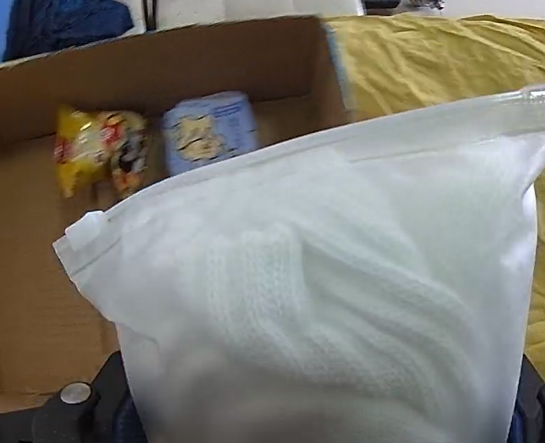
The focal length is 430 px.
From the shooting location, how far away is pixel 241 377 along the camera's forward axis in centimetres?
7.9

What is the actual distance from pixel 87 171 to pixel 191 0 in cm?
62.7

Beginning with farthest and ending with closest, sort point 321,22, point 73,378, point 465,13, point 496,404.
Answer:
point 465,13 → point 73,378 → point 321,22 → point 496,404

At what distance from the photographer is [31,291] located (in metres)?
0.335

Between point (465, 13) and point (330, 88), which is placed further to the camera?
point (465, 13)

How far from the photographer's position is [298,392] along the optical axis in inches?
3.03

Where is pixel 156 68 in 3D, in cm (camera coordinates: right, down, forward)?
(-9.2, -11.7, 30.6)

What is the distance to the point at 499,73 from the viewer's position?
1.262ft

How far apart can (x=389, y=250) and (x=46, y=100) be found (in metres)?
0.337

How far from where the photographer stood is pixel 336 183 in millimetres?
86

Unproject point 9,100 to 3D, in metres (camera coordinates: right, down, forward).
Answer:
(-0.227, -0.097, 0.301)

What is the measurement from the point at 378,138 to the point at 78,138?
288 millimetres

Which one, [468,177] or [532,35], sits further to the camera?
[532,35]

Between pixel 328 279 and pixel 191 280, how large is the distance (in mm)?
27

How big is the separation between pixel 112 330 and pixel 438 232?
315 mm

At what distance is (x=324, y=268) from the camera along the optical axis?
81mm

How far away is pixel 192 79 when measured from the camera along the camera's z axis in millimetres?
325

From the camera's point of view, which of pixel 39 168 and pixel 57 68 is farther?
pixel 39 168

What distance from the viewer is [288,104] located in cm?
36.5

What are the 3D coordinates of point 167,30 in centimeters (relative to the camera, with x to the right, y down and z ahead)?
(-7.7, -13.2, 27.2)

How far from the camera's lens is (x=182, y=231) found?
3.50 inches

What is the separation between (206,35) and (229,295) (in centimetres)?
25.0

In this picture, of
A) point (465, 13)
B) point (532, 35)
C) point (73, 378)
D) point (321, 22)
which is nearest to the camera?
point (321, 22)
